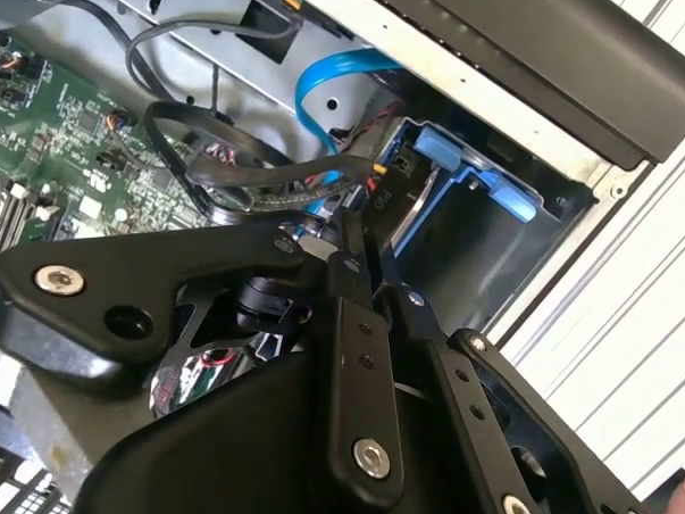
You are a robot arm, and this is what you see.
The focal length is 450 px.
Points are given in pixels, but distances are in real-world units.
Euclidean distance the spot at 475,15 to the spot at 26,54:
11.4 inches
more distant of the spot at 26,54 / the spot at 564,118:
The spot at 26,54
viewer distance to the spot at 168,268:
3.4 inches
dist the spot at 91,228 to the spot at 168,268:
10.6 inches
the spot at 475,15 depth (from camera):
5.1 inches
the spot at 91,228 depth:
12.4 inches
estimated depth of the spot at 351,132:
8.2 inches
